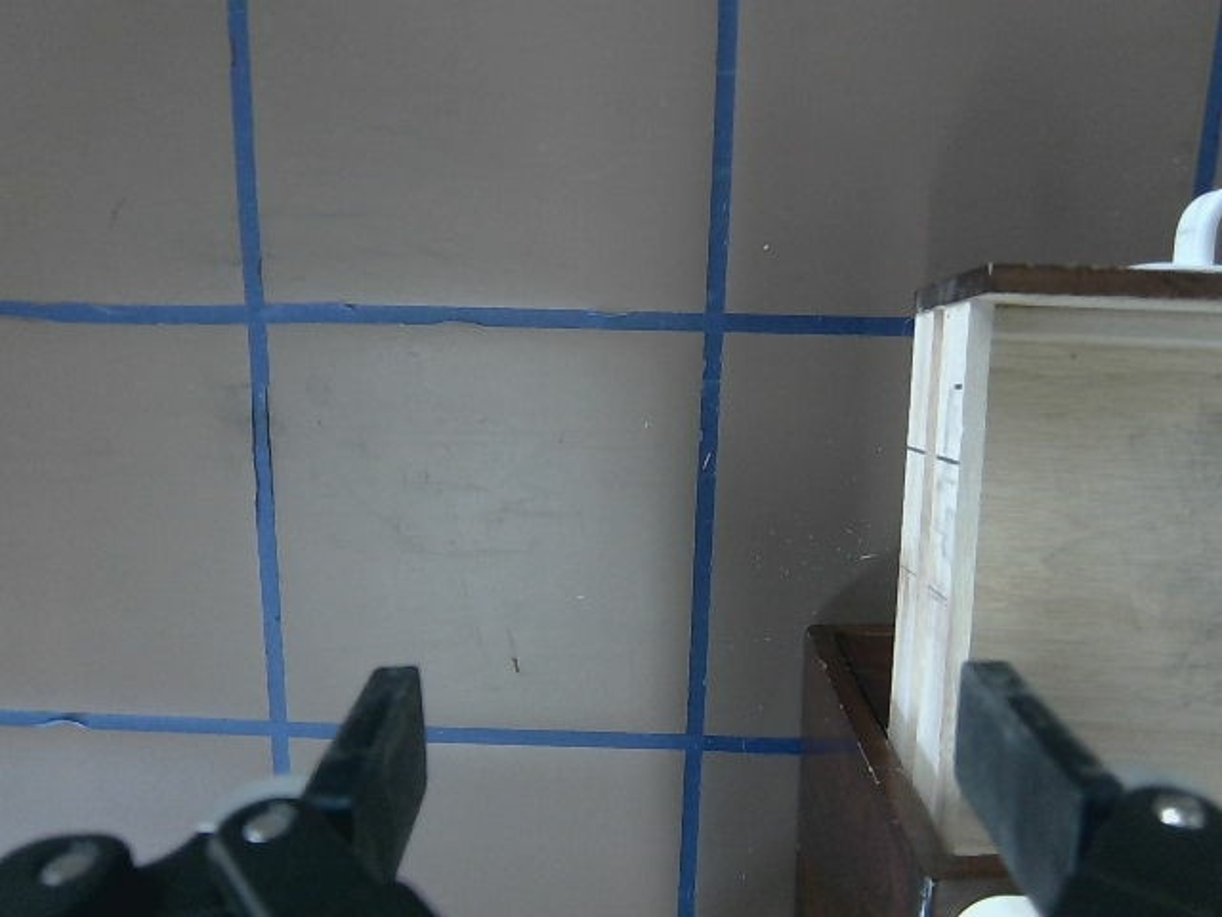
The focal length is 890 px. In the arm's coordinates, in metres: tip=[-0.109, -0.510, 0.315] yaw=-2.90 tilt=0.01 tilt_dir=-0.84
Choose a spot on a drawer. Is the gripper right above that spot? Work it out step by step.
Drawer: pixel (955, 575)
Going straight down, the gripper lands at: (664, 411)
Gap right in the image ≈ 0.098 m
Gap up in the image ≈ -0.034 m
Image right, in the arm's axes = (cos(yaw), sin(yaw)) = (cos(-2.90), sin(-2.90)) = (-0.971, -0.239)
Image up, in the arm's axes = (-sin(yaw), cos(yaw)) = (0.239, -0.971)
Move = gap right × image right + gap up × image up = 0.098 × (-0.971, -0.239) + (-0.034) × (0.239, -0.971) = (-0.103, 0.010) m
New position = tip + move = (-0.109, -0.510) + (-0.103, 0.010) = (-0.212, -0.500) m
Distance to move = √((-0.103)² + 0.010²) = 0.103 m
Lined up (within 0.02 m)? 0.103 ≥ 0.02, so no
